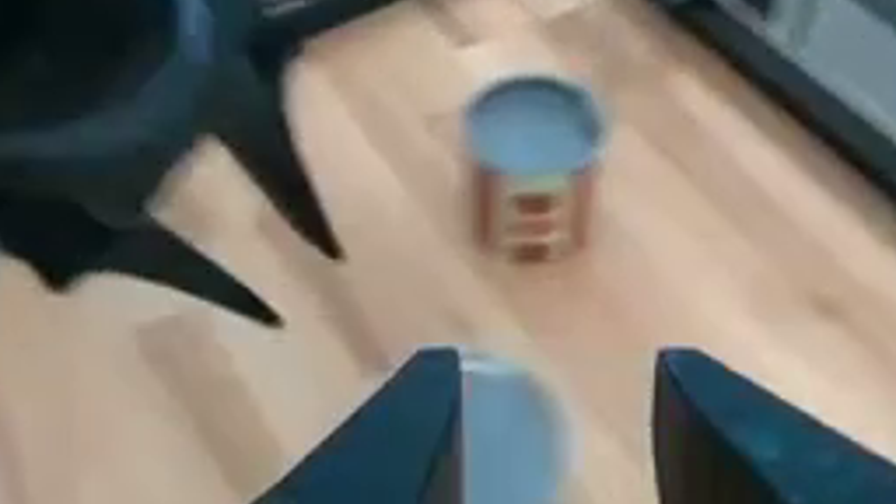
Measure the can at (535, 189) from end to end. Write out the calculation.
True size ≈ 8.2 cm
Opposite edges: (535, 78), (535, 260)
Size in pixels = 260 − 78 = 182 px
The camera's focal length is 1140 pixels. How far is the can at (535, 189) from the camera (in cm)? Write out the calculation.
Distance from the camera = focal length × true size ÷ size in pixels = 1140 × 8.2 ÷ 182 = 51.4 cm
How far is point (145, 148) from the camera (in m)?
0.244
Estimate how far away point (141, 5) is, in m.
0.240
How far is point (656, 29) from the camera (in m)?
0.627
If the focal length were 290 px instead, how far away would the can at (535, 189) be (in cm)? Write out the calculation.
Distance from the camera = focal length × true size ÷ size in pixels = 290 × 8.2 ÷ 182 = 13.1 cm
